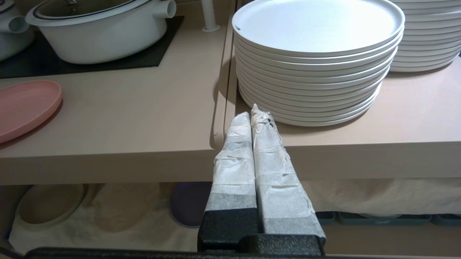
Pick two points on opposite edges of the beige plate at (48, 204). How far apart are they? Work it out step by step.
Actual size ~ 21.5 cm
Opposite edges: (19, 205), (80, 203)
Size in the image = sqrt((80 - 19)**2 + (205 - 203)**2) = 61 px
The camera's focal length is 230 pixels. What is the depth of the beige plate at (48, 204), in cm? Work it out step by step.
Depth = focal length * actual size / size in the image = 230 * 21.5 / 61 = 81.1 cm
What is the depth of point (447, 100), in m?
0.363
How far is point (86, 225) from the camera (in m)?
0.736
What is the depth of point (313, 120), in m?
0.327
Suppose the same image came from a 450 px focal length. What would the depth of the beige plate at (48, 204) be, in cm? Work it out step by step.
Depth = focal length * actual size / size in the image = 450 * 21.5 / 61 = 158.6 cm
